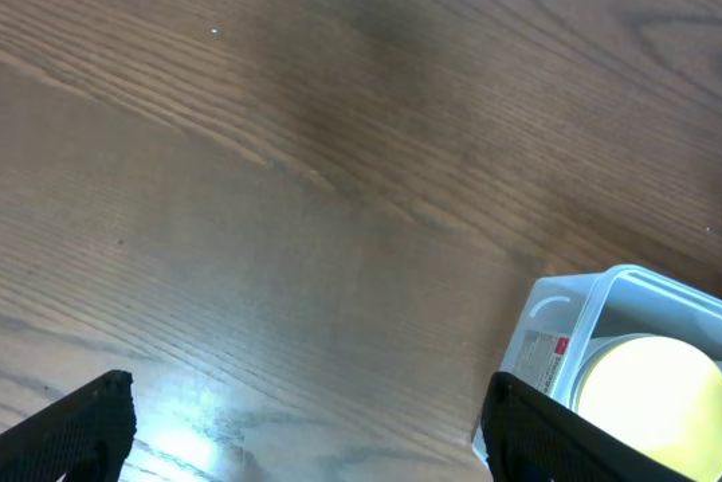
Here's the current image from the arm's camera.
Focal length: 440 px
Q1. How distant is the round yellow plastic bowl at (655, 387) from the gripper fingertips?
(A) 17.3 cm
(B) 34.6 cm
A1. (B)

